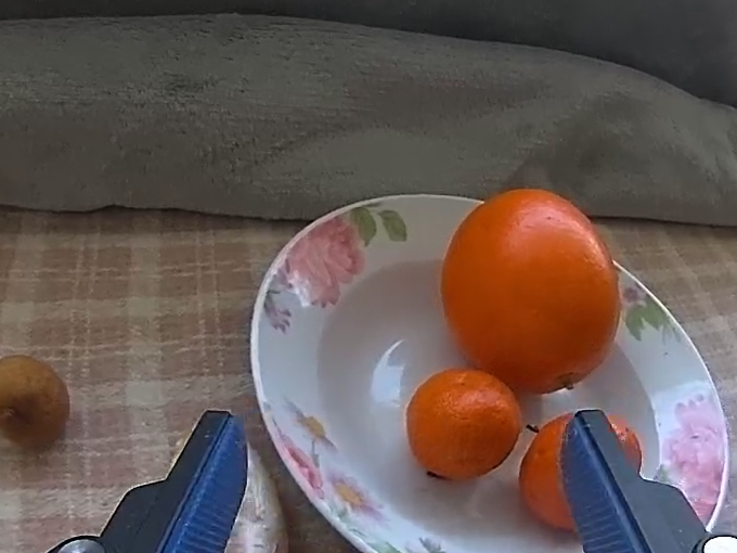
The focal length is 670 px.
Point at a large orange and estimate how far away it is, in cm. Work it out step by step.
Pixel: (528, 277)
Edge pixels: (484, 201), (574, 382)
Span in pixels = √((574 − 484)² + (382 − 201)²) = 202 px
Real span ≈ 7.2 cm
Depth = focal length × real span ÷ span in pixels = 670 × 7.2 ÷ 202 = 23.9 cm
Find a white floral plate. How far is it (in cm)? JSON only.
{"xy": [348, 331], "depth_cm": 23.9}
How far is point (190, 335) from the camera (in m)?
0.233
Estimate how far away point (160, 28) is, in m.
0.249
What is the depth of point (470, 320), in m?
0.230
